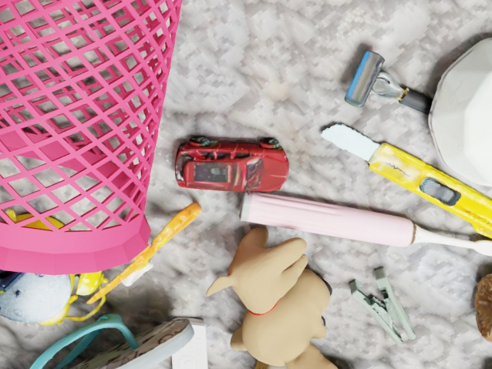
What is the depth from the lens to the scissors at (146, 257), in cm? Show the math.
Edge pixels: (92, 303), (198, 203)
True span across the line of sight ≈ 11.7 cm
Span in the image = √((198 - 92)² + (303 - 203)²) = 146 px
Focal length ≈ 710 px
Depth = focal length · true span / span in the image = 710 · 11.7 / 146 = 56.9 cm
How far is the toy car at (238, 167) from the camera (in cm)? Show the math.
Edge pixels: (174, 162), (288, 166)
True span across the line of sight ≈ 9.1 cm
Span in the image = √((288 - 174)² + (166 - 162)²) = 114 px
Depth = focal length · true span / span in the image = 710 · 9.1 / 114 = 56.7 cm
